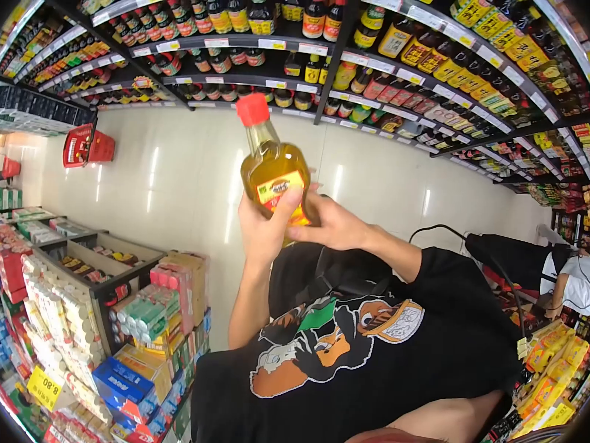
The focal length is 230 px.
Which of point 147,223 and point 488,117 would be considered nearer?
point 488,117

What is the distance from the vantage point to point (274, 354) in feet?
0.997

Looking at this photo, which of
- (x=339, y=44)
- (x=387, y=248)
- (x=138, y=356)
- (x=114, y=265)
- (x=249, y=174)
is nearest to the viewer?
(x=249, y=174)

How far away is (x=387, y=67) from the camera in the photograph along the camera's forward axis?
590mm

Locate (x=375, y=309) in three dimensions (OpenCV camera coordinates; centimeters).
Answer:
(12.3, 13.6, 31.6)

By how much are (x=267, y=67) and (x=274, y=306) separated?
954mm

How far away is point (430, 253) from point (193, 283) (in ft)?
3.796

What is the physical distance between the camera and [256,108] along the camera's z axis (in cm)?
18.9

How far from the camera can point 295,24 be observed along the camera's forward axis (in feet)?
1.757

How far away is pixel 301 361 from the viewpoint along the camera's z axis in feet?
0.840

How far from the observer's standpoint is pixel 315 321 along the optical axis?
0.343 m

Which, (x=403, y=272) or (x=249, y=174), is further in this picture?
(x=403, y=272)

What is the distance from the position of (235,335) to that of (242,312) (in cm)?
6.4

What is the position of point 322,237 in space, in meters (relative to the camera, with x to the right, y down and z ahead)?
(0.039, 0.023, 0.324)

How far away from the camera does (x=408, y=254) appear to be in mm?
352

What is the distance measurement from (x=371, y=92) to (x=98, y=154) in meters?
1.710

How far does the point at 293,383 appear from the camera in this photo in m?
0.223

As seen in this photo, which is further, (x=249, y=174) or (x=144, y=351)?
(x=144, y=351)

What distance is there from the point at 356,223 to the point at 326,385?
23.4cm

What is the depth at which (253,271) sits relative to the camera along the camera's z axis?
0.315 metres

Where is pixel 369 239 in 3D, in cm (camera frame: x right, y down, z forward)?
(11.6, 2.8, 33.9)

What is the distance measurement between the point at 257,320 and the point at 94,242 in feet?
5.140

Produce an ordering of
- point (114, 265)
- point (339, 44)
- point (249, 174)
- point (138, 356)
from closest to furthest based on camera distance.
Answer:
point (249, 174), point (339, 44), point (138, 356), point (114, 265)
